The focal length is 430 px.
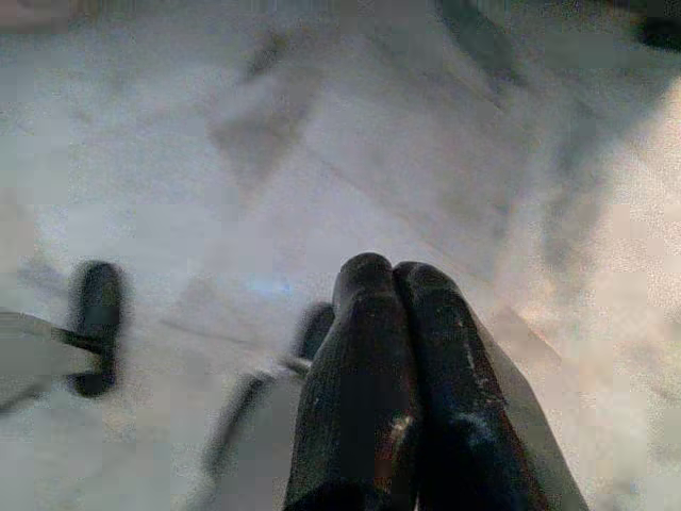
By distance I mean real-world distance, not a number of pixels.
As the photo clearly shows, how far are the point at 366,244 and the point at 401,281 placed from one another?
0.520 meters

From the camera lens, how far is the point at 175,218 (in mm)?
603

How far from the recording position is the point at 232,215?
603mm

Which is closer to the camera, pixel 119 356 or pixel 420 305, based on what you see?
pixel 420 305

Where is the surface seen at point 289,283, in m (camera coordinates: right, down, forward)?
(-0.067, 0.052, 0.605)

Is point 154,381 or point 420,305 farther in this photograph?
point 154,381

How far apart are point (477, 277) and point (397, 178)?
18.0 cm

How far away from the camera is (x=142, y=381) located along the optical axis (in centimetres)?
60.1

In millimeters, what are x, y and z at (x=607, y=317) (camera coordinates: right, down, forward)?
(386, 102, 606)

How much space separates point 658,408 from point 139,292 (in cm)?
75.5

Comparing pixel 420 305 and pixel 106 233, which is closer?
pixel 420 305

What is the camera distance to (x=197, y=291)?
0.600 metres

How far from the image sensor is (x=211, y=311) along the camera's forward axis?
1.977 ft

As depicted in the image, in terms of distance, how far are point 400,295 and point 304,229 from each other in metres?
0.523

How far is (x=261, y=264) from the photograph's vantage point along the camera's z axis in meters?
0.603

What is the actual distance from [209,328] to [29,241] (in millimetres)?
282

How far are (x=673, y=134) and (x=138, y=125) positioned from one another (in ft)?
2.516

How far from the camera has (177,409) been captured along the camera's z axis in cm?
60.3

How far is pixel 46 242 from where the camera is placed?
60.3cm

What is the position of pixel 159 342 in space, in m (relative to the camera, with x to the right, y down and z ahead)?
(-0.252, 0.135, 0.602)

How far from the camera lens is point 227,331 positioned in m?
0.603
